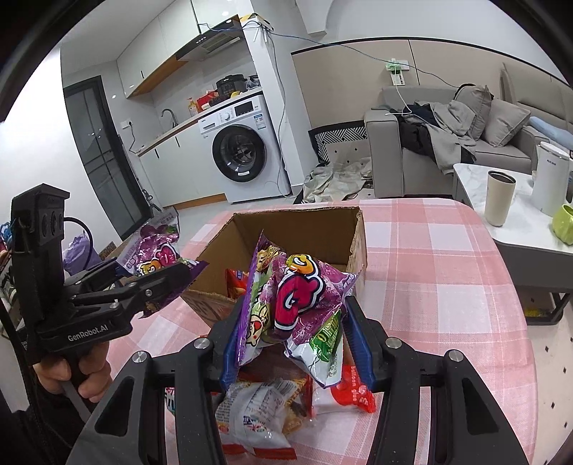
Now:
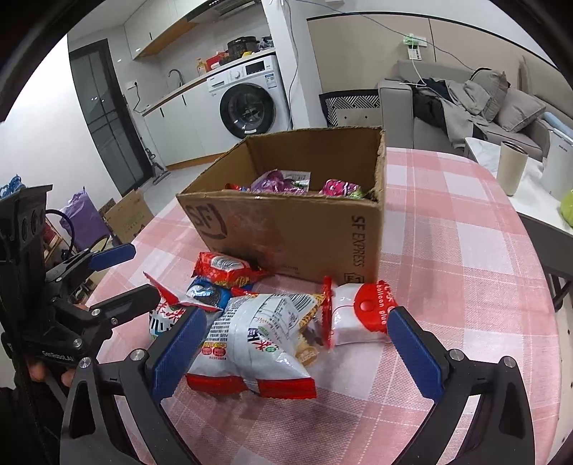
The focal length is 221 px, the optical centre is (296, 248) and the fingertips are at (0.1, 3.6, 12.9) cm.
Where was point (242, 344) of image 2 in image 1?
[240, 425]
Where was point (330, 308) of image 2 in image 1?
[311, 387]
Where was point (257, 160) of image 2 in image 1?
[246, 237]
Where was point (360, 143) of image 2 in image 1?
[339, 221]
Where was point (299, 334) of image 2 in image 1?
[287, 409]
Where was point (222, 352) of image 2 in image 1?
[226, 429]
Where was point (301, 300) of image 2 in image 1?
[285, 387]
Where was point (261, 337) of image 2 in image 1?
[253, 422]
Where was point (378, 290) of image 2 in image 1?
[351, 371]
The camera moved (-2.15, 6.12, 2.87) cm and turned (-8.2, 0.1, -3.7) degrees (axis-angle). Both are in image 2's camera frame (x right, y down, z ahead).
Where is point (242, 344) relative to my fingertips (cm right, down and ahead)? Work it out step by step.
Match in image 1: (240, 425)
Lens distortion: too large to triangulate
Depth by eye ≈ 11.5 cm
Right of the camera ≈ -3.1 cm
Down from the camera ≈ 5.5 cm
Offset = (right, down, depth) - fingertips = (-3.1, 5.5, 11.5) - (0.1, 3.6, 12.9) = (-3.2, 1.9, -1.4) cm
Would the fingertips close on that exact spot? maybe
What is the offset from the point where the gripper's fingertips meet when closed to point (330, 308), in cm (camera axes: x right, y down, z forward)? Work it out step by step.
Match in image 1: (311, 387)
Lens distortion: too large to triangulate
Depth by eye ≈ 17.7 cm
Right of the camera ≈ 2.8 cm
Down from the camera ≈ 5.0 cm
Offset = (right, down, depth) - fingertips = (2.8, 5.0, 17.7) - (0.1, 3.6, 12.9) = (2.7, 1.4, 4.8) cm
Would the fingertips close on that exact spot? no
